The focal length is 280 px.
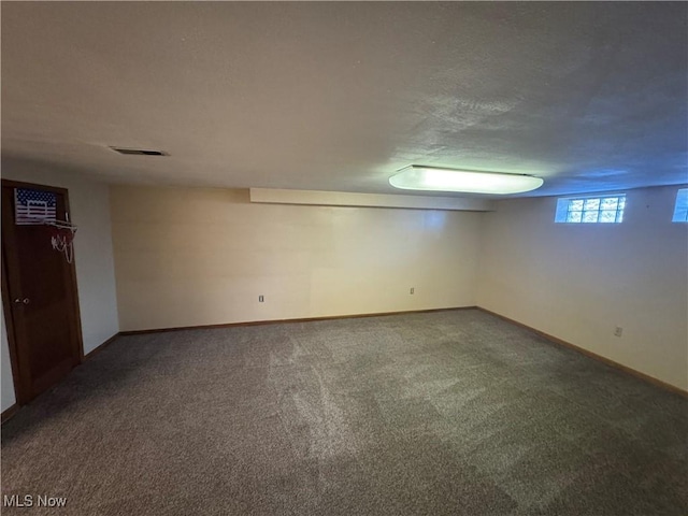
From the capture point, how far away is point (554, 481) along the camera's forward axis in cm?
186

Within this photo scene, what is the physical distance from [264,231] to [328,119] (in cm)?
335

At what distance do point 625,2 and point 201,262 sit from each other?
4559mm

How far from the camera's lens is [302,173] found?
105 inches

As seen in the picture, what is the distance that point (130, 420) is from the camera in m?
2.33

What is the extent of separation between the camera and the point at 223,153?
6.19ft

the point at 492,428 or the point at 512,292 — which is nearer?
the point at 492,428

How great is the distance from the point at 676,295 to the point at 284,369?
4.31m

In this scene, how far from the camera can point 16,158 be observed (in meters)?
2.24

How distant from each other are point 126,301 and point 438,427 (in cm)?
433

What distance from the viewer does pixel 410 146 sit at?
1.64 metres

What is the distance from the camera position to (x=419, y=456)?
2047 mm

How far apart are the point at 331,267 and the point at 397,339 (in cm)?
158

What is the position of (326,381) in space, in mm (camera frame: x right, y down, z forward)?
(-191, 1322, 2986)

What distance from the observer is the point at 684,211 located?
9.55 feet

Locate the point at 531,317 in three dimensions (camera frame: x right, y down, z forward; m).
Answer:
(3.06, 0.97, 4.54)

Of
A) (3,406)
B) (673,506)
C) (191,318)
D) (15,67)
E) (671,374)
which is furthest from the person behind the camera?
(191,318)

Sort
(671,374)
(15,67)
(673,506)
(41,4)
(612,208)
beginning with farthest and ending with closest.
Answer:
(612,208), (671,374), (673,506), (15,67), (41,4)

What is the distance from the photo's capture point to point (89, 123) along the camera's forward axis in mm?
1317

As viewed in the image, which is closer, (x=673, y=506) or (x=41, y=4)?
(x=41, y=4)

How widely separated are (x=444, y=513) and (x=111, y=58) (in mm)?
2576

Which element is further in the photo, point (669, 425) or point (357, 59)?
point (669, 425)

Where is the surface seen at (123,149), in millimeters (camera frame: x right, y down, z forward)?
(-1446, -707, 1820)
